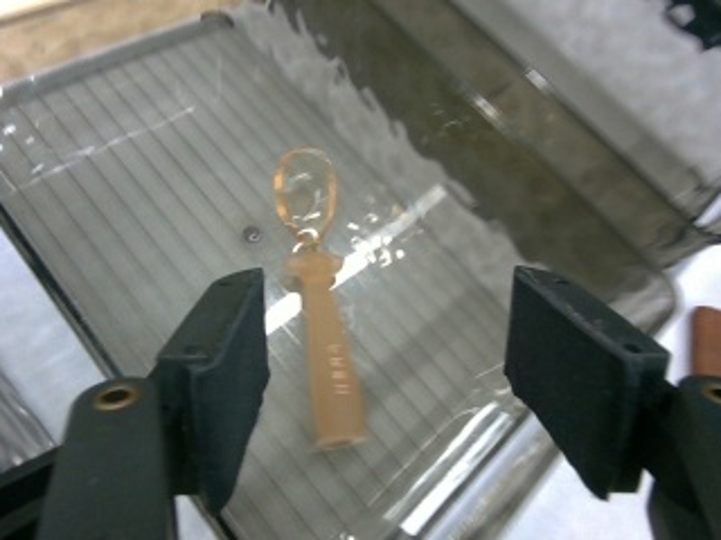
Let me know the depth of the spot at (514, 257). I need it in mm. 214 mm
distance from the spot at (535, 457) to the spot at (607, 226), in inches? 4.1 in
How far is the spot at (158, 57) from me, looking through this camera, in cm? 25.2 cm
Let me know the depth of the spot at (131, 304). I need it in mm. 194 mm
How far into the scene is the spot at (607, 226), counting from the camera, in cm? 17.1 cm
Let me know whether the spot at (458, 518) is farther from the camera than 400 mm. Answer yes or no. No
